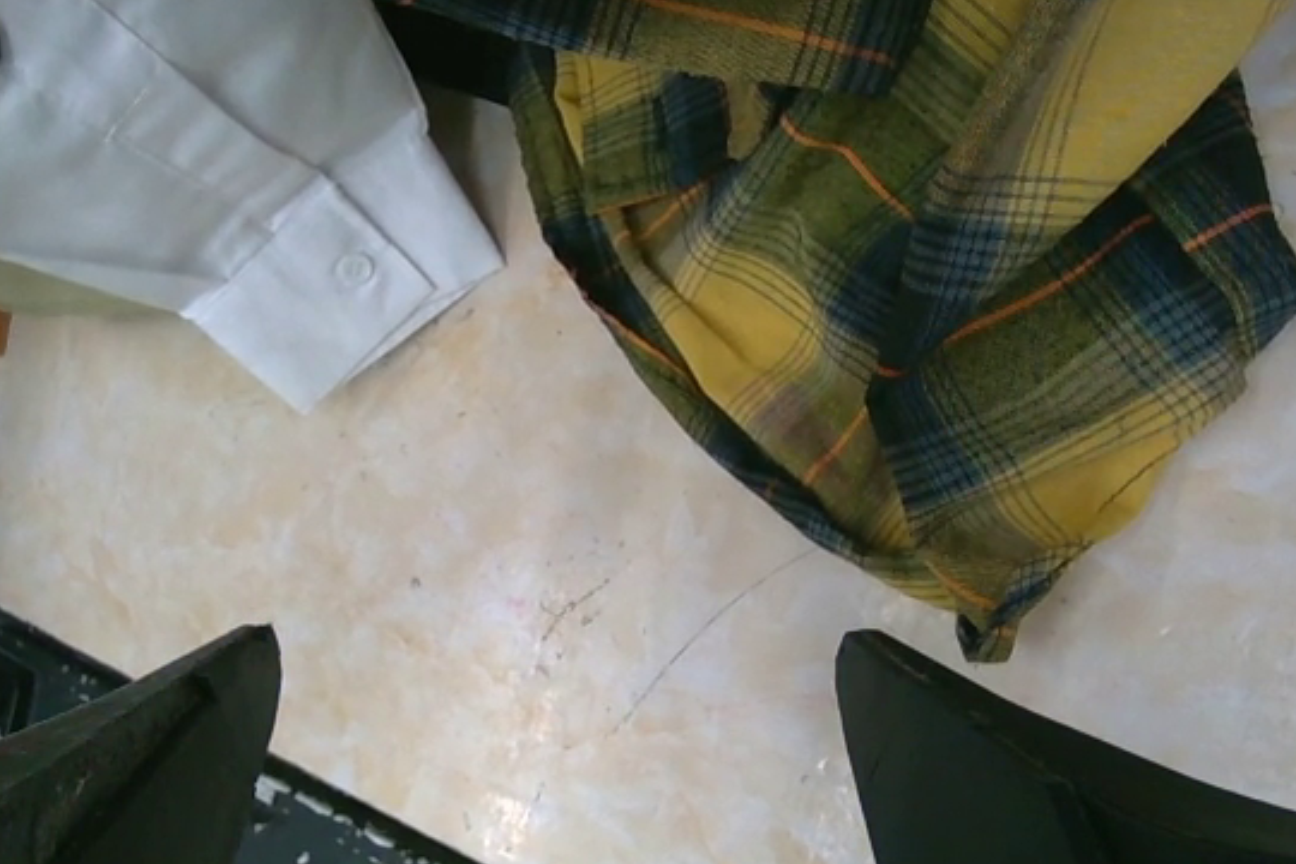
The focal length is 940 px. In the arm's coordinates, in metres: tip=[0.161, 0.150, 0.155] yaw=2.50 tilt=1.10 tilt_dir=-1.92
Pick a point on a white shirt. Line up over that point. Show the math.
White shirt: at (195, 133)
Spot straight below the gripper: (810, 652)
Offset right in the picture ≈ -0.133 m
Offset up in the picture ≈ 0.139 m
Picture right, in the arm's axes = (cos(yaw), sin(yaw)) = (cos(2.50), sin(2.50)) = (-0.801, 0.598)
Picture up, in the arm's axes = (-sin(yaw), cos(yaw)) = (-0.598, -0.801)
Move = offset right × picture right + offset up × picture up = -0.133 × (-0.801, 0.598) + 0.139 × (-0.598, -0.801) = (0.023, -0.191) m
New position = tip + move = (0.161, 0.150) + (0.023, -0.191) = (0.184, -0.041) m
Length of the move = √(0.023² + (-0.191)²) = 0.192 m
Lined up before the move (within 0.02 m)? 0.192 ≥ 0.02, so no
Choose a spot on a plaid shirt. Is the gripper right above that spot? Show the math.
Plaid shirt: at (980, 234)
Spot straight below the gripper: (810, 652)
Offset right in the picture ≈ 0.058 m
Offset up in the picture ≈ 0.089 m
Picture right, in the arm's axes = (cos(yaw), sin(yaw)) = (cos(2.50), sin(2.50)) = (-0.801, 0.598)
Picture up, in the arm's axes = (-sin(yaw), cos(yaw)) = (-0.598, -0.801)
Move = offset right × picture right + offset up × picture up = 0.058 × (-0.801, 0.598) + 0.089 × (-0.598, -0.801) = (-0.100, -0.037) m
New position = tip + move = (0.161, 0.150) + (-0.100, -0.037) = (0.061, 0.113) m
Length of the move = √((-0.100)² + (-0.037)²) = 0.107 m
Lined up (within 0.02 m)? 0.107 ≥ 0.02, so no
